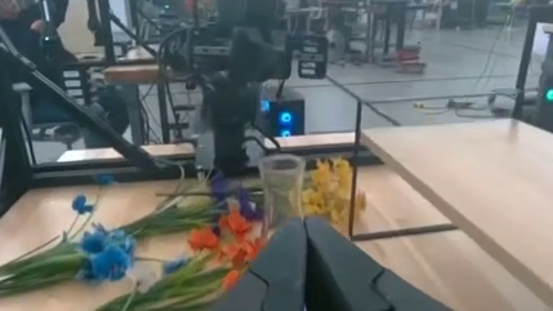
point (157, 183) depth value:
69 cm
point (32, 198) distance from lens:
65 cm
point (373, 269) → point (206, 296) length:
37 cm
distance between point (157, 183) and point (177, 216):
15 cm
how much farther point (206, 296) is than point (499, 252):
15 cm
